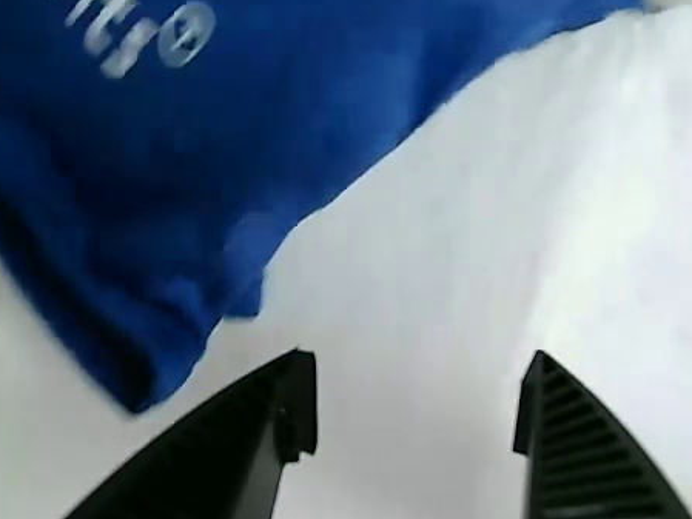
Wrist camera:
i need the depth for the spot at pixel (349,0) 0.143m
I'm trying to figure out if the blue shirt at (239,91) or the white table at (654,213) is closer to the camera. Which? the blue shirt
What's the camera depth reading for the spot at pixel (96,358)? 0.180m
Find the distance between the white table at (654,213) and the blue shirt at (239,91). 0.120m
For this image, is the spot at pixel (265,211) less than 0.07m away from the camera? no
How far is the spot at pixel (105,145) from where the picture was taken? 0.178m
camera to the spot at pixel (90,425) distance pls 0.241m
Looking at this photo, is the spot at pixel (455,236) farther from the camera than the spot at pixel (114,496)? yes
